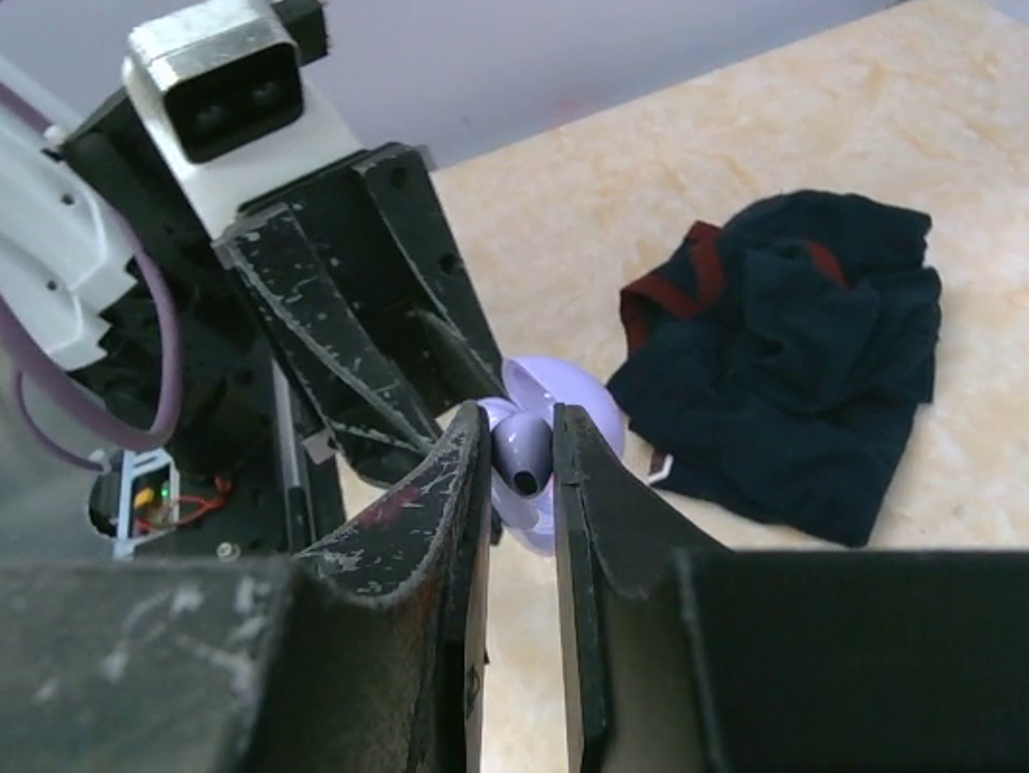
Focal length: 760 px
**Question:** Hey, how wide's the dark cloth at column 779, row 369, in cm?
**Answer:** About 21.1 cm, judging by the image.

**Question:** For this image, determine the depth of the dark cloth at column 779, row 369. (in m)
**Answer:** Around 0.432 m.

